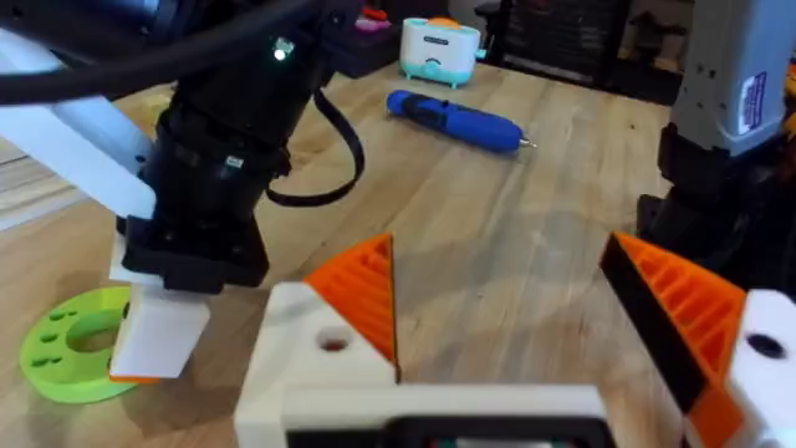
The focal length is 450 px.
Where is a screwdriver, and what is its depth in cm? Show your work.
Pixel: (460, 120)
Opposite edges: (452, 138), (463, 106)
Span in pixels = √((463 - 452)² + (138 - 106)²) = 34 px
Physical span ≈ 4.5 cm
Distance from the camera = focal length · physical span / span in pixels = 450 · 4.5 / 34 = 59.6 cm
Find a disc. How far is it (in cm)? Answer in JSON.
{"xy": [69, 362], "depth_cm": 28.8}
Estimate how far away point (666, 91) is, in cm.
157.9
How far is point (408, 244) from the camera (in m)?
0.446
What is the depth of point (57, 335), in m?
0.305
